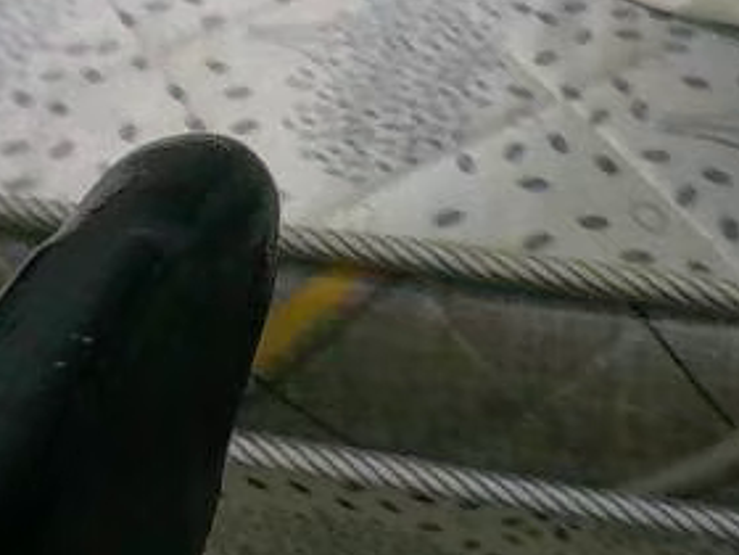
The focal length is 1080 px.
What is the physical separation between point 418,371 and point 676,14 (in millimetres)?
153

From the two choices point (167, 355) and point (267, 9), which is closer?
point (167, 355)

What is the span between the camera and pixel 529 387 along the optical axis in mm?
298

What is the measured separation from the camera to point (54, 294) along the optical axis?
7.4cm

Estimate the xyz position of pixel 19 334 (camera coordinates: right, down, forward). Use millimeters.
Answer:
(-21, 3, 71)

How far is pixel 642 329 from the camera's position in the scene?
28.2 centimetres

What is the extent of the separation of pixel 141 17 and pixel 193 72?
0.129ft

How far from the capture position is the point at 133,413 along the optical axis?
0.07 metres

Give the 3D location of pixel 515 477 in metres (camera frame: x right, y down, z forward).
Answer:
(0.044, 0.058, 0.320)

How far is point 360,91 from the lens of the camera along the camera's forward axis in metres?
0.34

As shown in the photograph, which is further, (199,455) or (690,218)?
(690,218)

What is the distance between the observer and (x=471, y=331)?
0.30 metres

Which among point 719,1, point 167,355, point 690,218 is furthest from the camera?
point 719,1

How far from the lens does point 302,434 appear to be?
0.34 metres

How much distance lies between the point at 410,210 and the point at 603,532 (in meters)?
0.12

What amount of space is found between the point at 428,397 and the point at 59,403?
0.813ft

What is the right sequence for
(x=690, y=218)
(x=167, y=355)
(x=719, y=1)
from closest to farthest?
(x=167, y=355) < (x=690, y=218) < (x=719, y=1)

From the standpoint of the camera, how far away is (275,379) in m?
0.32

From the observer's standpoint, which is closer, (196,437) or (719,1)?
(196,437)

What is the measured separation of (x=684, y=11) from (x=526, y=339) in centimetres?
13.8

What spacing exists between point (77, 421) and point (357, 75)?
292mm

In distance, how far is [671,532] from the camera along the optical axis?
316 millimetres

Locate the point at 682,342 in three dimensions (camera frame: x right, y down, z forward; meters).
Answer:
(0.083, 0.018, 0.280)
